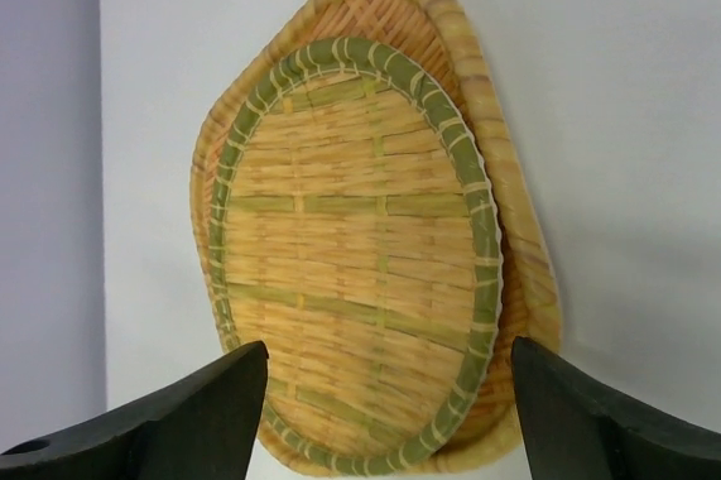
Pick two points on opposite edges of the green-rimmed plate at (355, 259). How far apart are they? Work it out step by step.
Real size ~ 16.6 cm
Edge pixels: (355, 38), (355, 474)
Size in pixels = 474 - 38 = 436 px
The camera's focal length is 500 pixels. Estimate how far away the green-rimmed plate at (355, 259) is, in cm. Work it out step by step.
Distance from the camera = focal length * real size / size in pixels = 500 * 16.6 / 436 = 19.0 cm
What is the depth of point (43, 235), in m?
0.427
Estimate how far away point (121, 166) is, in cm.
37.9
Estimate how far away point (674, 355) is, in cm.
14.5
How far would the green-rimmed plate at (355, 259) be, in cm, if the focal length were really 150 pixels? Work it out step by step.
Distance from the camera = focal length * real size / size in pixels = 150 * 16.6 / 436 = 5.7 cm
